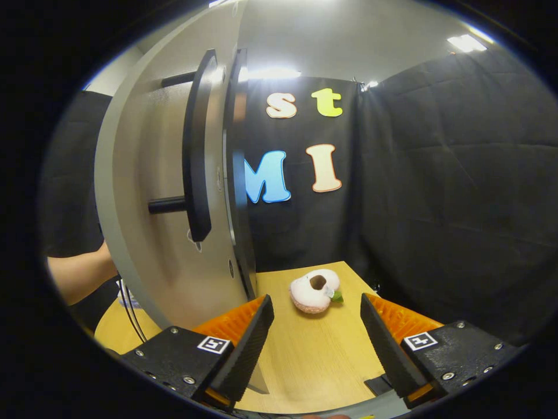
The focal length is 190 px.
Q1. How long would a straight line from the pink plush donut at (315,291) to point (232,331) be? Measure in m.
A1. around 0.453 m

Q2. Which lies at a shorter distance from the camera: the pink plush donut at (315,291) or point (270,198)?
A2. the pink plush donut at (315,291)

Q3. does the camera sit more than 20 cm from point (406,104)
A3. yes

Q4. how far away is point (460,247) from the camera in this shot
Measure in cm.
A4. around 41.9 cm

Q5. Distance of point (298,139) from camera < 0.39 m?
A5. no

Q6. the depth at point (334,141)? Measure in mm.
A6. around 928 mm

